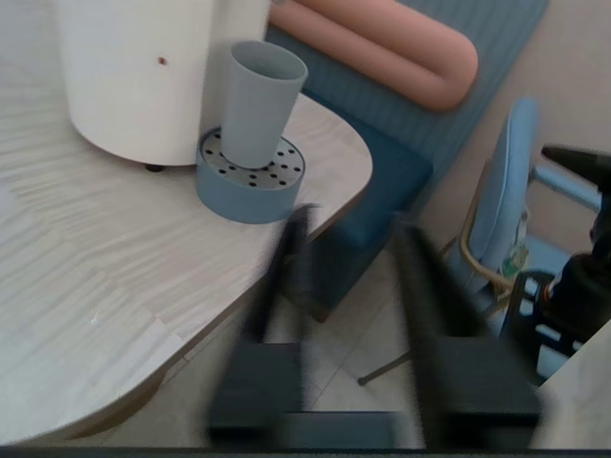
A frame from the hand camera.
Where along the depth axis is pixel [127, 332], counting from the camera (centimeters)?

Approximately 35.2 centimeters

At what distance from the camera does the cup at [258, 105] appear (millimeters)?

Approximately 406 millimeters

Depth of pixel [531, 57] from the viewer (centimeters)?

Approximately 110.4 centimeters

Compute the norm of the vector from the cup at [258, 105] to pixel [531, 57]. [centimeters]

Approximately 101.4 centimeters

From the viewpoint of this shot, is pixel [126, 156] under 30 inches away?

Yes

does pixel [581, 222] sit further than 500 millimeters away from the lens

Yes

